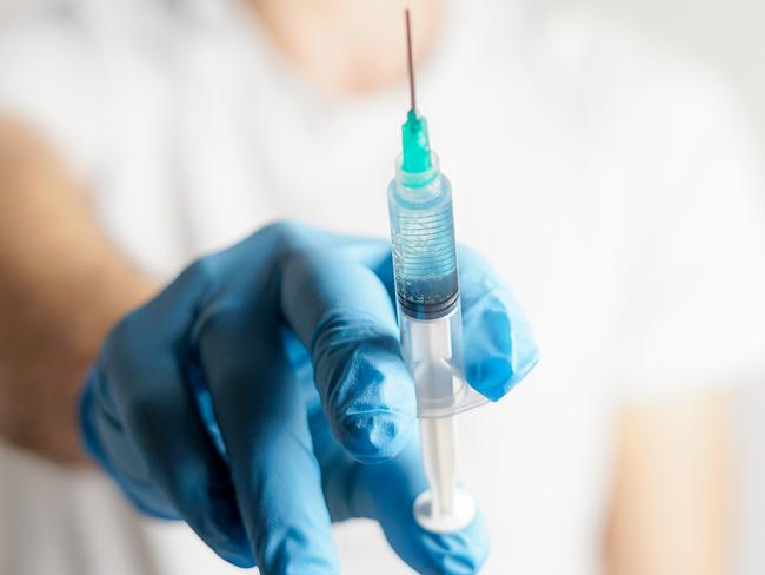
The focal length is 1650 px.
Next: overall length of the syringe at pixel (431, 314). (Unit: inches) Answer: About 6 in
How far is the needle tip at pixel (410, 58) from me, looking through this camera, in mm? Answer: About 407 mm
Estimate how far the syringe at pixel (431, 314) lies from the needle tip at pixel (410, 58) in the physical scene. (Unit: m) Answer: About 0.08 m
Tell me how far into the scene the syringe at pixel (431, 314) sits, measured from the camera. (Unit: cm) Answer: About 45 cm
